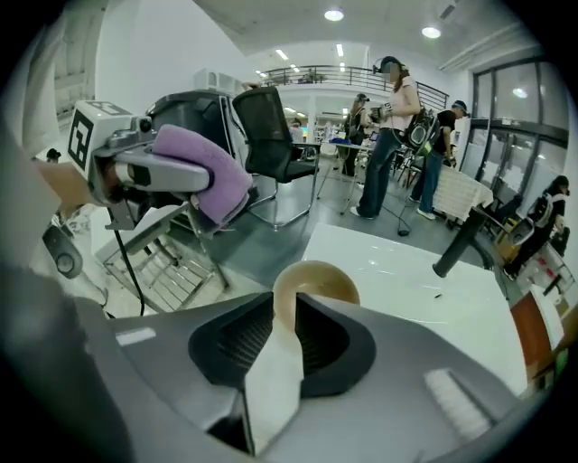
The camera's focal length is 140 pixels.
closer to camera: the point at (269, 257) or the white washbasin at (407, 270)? The white washbasin at (407, 270).
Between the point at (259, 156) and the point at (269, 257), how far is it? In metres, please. About 0.778 metres apart.
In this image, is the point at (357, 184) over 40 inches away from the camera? yes
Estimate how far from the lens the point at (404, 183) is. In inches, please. Estimated at 95.5 inches.
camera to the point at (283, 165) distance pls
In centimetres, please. Estimated at 88.3 centimetres.
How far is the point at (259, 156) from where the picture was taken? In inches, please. Estimated at 39.8 inches.
